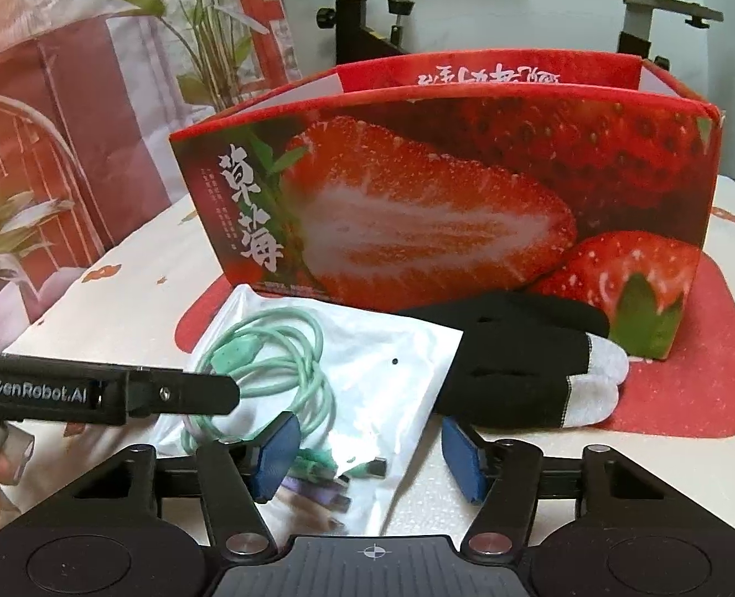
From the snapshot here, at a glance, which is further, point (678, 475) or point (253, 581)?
point (678, 475)

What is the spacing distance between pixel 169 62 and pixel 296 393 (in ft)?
1.886

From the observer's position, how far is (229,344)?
0.662 ft

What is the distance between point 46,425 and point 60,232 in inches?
11.17

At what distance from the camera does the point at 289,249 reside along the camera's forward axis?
25.4cm

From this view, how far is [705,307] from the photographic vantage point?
0.190 m

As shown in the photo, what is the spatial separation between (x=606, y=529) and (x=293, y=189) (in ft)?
0.691

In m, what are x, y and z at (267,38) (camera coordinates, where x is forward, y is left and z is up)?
(0.655, 0.187, 0.495)

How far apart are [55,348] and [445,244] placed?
1.183ft

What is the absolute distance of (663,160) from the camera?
120 mm

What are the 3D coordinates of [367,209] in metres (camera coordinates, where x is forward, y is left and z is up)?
(0.206, 0.000, 0.045)

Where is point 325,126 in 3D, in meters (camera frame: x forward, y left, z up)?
(0.186, 0.020, 0.083)

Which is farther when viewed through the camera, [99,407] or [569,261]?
[569,261]

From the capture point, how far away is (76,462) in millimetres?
194

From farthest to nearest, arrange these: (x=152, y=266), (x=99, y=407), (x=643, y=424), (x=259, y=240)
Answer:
(x=152, y=266) → (x=259, y=240) → (x=643, y=424) → (x=99, y=407)

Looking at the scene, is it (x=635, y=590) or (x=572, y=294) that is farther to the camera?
(x=572, y=294)

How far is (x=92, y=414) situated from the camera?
0.114 m

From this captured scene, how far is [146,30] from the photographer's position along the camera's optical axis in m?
0.443

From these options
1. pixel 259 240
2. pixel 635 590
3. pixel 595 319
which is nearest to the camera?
pixel 635 590

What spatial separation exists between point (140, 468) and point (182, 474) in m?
0.011

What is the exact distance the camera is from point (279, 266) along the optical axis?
0.270 metres

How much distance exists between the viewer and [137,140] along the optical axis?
1.587 ft

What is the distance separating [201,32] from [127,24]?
142 millimetres
